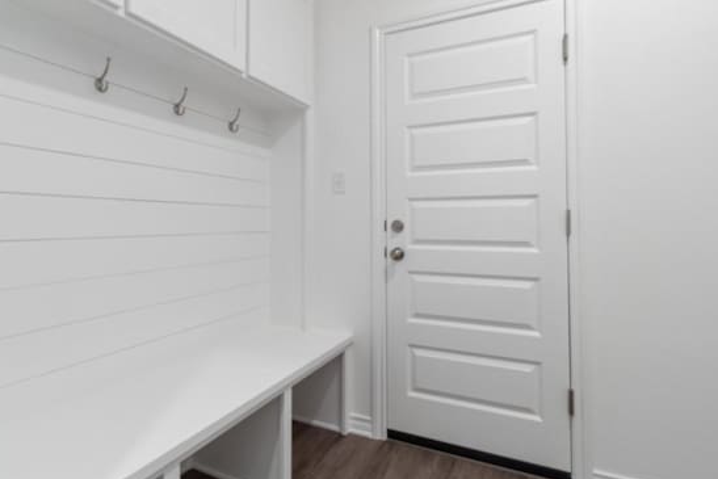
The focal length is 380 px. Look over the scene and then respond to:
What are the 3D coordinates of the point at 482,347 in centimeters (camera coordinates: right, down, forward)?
(56, 49, 175)

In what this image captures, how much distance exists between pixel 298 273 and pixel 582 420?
4.75 feet

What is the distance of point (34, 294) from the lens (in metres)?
1.09

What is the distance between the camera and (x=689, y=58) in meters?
1.46

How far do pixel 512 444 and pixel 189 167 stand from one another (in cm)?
186

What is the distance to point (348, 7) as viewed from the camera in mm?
2028

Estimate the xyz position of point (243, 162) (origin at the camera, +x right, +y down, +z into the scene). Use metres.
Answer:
(-0.60, -0.40, 1.94)

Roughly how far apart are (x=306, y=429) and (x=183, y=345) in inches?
34.4

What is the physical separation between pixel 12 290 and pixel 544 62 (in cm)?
207

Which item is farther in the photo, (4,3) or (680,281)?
(680,281)

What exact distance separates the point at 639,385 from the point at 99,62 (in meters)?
2.32

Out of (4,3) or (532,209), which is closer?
(4,3)

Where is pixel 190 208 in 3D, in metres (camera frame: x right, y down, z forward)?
(-0.73, -0.14, 1.62)

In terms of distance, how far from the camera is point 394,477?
1643mm

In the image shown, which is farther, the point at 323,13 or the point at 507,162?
the point at 323,13

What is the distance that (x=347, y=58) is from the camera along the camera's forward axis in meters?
2.03

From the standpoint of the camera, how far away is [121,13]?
1089mm

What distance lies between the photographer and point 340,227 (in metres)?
2.05

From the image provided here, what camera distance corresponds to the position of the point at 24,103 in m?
1.07

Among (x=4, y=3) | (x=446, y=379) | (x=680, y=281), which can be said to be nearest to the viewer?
(x=4, y=3)

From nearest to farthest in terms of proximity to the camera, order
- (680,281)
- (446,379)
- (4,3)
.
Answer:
(4,3) < (680,281) < (446,379)

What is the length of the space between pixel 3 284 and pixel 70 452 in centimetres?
50

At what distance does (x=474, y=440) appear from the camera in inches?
69.5
